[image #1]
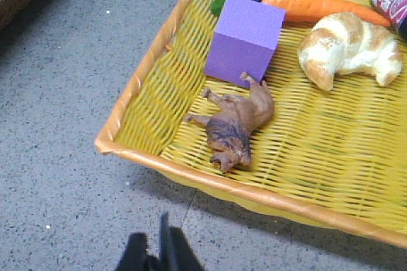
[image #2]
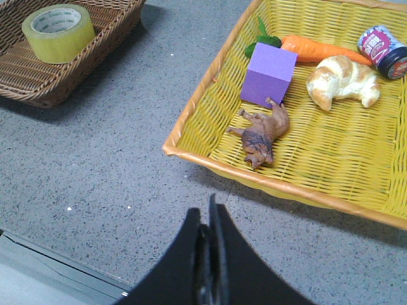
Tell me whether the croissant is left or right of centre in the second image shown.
right
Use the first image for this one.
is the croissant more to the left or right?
right
